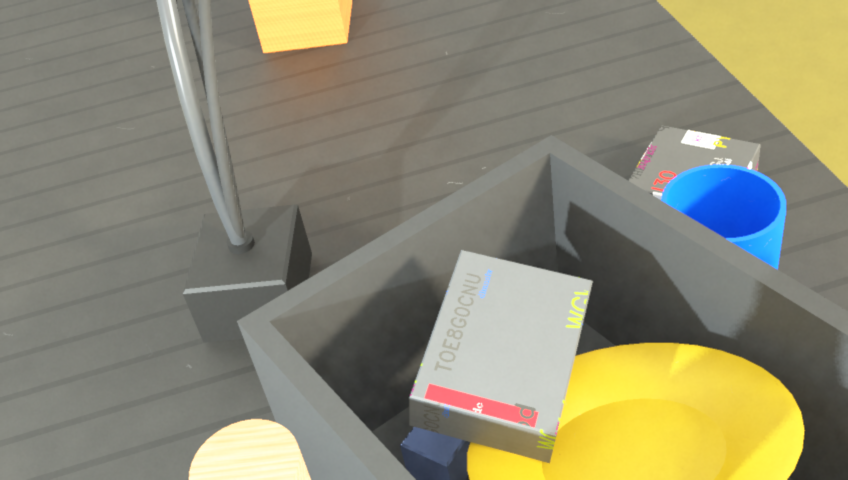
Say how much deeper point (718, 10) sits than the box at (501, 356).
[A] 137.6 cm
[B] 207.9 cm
[B]

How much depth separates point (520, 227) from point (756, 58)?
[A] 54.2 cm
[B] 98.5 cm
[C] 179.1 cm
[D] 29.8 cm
[C]

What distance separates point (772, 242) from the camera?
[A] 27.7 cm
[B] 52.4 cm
[B]

